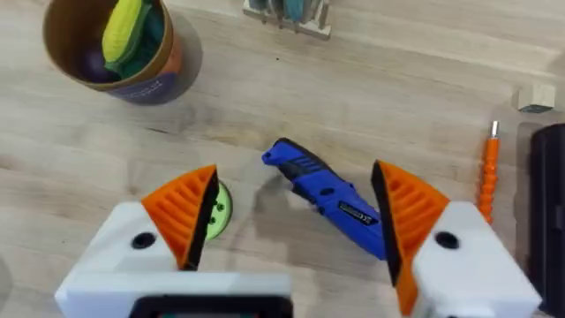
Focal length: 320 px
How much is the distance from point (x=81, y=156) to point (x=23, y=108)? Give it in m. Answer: 0.109m
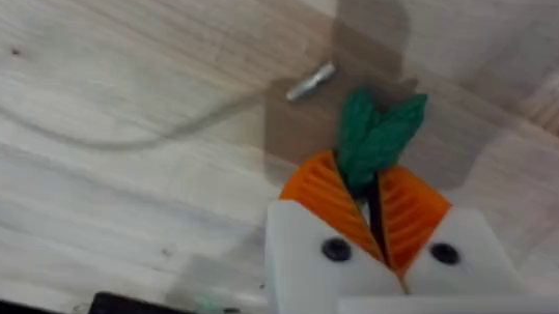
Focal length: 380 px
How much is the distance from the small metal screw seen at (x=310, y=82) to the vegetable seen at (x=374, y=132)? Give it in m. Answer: 0.037m
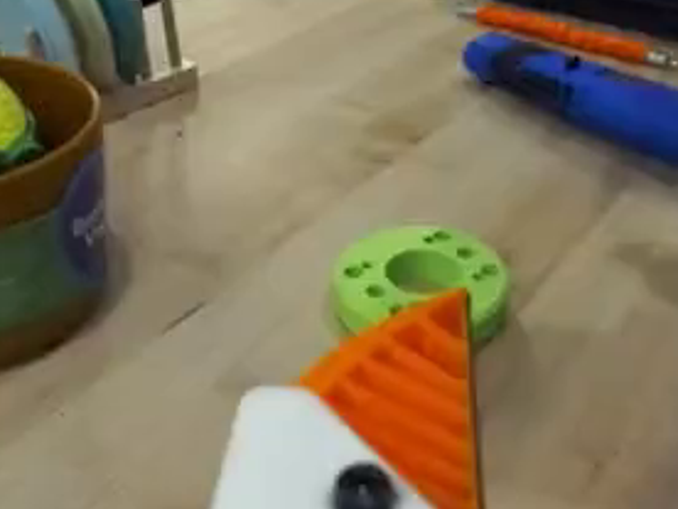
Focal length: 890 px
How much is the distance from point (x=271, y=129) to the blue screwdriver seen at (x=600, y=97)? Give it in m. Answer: 0.222m
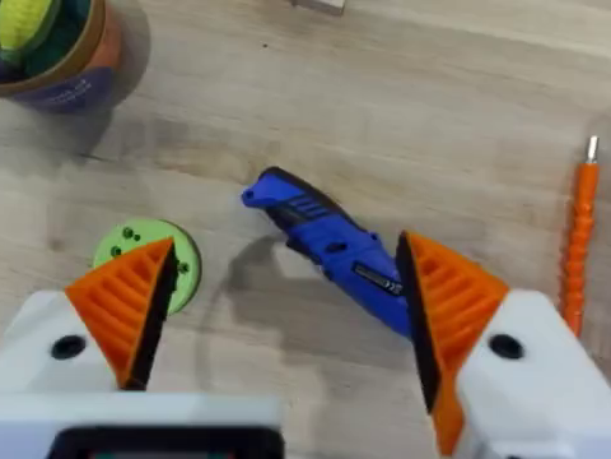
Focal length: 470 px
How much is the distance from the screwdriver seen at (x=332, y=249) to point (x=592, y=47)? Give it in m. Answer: 0.317m
